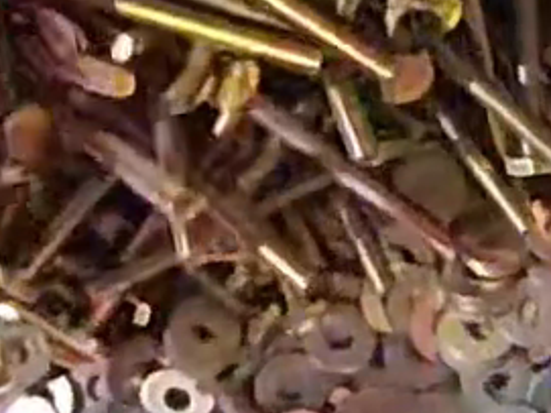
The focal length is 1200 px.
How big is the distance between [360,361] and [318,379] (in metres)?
0.016

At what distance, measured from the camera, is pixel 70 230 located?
41.1 cm

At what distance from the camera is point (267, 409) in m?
0.423

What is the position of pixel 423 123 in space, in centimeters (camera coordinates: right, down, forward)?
(5.0, -2.8, 40.2)

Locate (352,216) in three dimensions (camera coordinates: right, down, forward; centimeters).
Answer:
(2.6, 0.3, 40.6)

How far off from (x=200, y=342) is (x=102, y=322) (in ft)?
0.111

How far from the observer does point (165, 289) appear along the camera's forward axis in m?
0.417

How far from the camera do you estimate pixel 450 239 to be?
0.409m

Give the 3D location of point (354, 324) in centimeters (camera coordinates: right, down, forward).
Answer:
(2.7, 4.1, 41.6)

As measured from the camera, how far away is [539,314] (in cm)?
40.1

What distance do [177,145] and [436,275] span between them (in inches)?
3.97

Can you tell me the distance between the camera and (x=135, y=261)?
16.29 inches

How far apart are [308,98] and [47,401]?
6.09 inches

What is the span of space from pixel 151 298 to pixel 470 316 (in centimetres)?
10.9

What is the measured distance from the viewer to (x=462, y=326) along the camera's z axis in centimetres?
40.6

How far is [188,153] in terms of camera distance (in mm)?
376

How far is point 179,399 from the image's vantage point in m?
0.427
